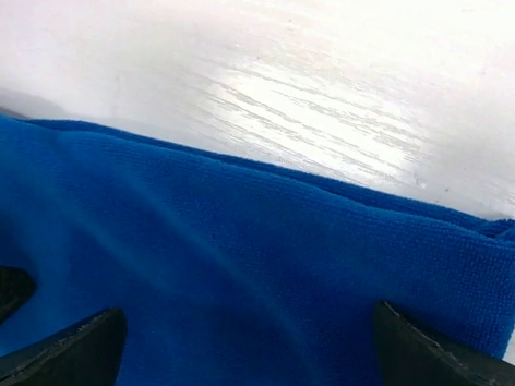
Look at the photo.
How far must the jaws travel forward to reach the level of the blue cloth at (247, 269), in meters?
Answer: 0.010
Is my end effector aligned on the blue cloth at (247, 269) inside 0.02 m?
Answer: yes
